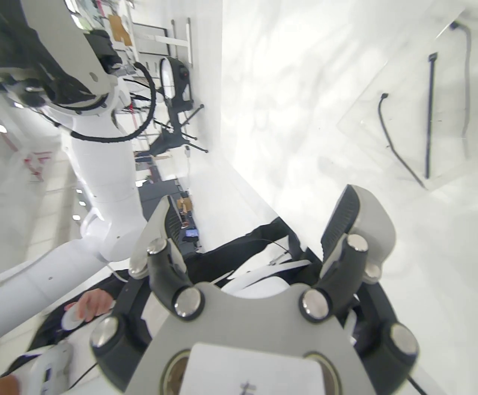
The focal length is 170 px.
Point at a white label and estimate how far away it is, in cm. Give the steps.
Position in the image: (216, 369)
Opposite edges: (186, 369), (320, 369)
Apparent size = 320 - 186 = 134 px
Real size ≈ 3.6 cm
Distance from the camera = focal length × real size / apparent size = 170 × 3.6 / 134 = 4.6 cm
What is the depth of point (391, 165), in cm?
16.4
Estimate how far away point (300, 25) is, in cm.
20.6
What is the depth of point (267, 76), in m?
0.270
